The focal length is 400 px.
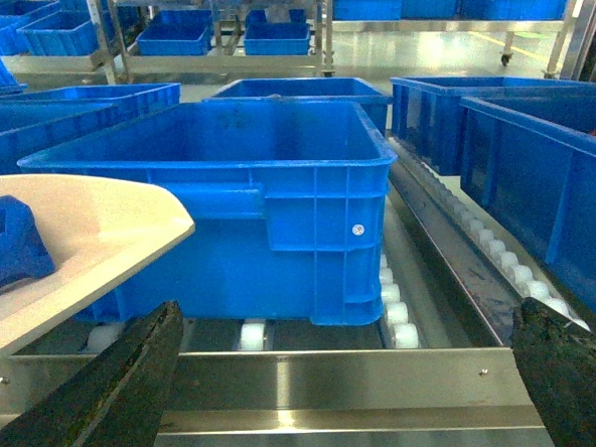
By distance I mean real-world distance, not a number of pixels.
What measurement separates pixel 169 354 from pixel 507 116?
1.948 ft

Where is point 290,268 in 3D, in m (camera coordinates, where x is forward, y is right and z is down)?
(0.361, -0.007, 0.040)

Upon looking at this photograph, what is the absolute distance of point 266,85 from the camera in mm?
1063

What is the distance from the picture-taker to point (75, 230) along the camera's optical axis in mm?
306

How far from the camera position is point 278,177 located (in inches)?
12.67

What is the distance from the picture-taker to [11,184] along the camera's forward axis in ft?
0.998

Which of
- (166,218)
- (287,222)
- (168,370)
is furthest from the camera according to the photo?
(287,222)

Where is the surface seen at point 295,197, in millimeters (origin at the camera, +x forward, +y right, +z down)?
(326, -2, -21)

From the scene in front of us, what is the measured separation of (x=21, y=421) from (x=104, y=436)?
0.042 ft

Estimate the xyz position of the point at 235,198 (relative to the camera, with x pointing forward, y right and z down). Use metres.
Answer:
(0.317, -0.049, -0.019)

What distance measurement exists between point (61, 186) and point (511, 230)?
22.31 inches

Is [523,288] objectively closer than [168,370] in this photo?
No

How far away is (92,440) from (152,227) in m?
0.242

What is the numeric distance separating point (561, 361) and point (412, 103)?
0.950m

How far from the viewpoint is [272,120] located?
72.9 centimetres

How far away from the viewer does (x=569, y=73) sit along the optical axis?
99.5 cm

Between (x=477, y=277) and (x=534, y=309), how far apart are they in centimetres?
36.8

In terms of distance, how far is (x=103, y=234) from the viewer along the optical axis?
30.5 centimetres

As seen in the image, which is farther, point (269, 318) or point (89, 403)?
point (269, 318)

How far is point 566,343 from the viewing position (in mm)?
80

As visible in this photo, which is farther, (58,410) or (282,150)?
(282,150)

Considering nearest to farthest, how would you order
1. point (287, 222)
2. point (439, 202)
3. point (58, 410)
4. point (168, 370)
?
point (58, 410)
point (168, 370)
point (287, 222)
point (439, 202)

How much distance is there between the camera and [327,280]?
0.365 meters
